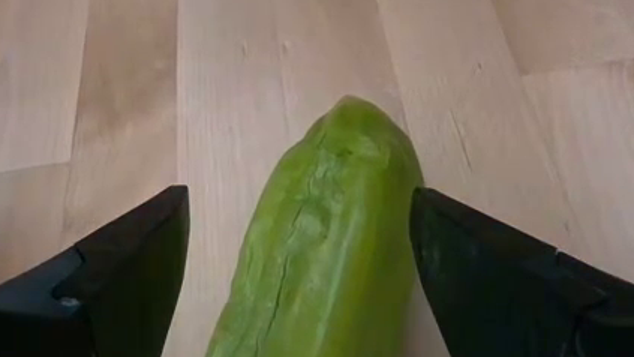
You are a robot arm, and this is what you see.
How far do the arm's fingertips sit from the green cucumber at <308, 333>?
around 1.3 in

